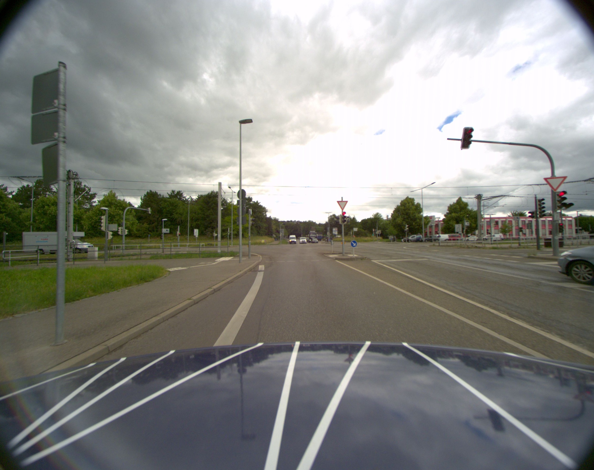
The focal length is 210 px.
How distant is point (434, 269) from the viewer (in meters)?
8.84

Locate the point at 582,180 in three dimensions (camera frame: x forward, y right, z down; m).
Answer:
(23.20, 31.62, -6.32)

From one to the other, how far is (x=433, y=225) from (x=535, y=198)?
61285 millimetres

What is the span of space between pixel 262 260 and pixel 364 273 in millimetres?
7744

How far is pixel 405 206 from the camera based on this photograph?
58.7m

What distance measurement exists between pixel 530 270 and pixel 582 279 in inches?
108

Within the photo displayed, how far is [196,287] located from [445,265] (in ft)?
35.7

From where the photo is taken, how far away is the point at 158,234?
60085 millimetres

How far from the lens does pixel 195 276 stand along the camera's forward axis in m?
8.93

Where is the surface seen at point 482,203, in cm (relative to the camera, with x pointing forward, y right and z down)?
(3398, 2996, -548)

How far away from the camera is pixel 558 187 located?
33.2ft

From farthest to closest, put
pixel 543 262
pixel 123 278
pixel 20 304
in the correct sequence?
pixel 543 262 > pixel 123 278 > pixel 20 304

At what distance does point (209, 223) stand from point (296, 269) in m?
62.4

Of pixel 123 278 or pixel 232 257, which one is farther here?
pixel 232 257

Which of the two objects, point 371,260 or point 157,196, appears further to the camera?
point 157,196

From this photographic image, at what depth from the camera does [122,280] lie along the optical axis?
735 cm

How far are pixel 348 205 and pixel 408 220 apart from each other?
50.3 metres

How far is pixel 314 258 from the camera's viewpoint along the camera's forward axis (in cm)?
1578

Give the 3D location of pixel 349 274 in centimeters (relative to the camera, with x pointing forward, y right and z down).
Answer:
(849, 211, 152)

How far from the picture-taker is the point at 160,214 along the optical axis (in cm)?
6400

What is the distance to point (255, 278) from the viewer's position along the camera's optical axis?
842 cm

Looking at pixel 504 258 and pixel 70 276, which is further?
pixel 504 258

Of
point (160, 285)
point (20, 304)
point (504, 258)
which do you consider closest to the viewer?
point (20, 304)
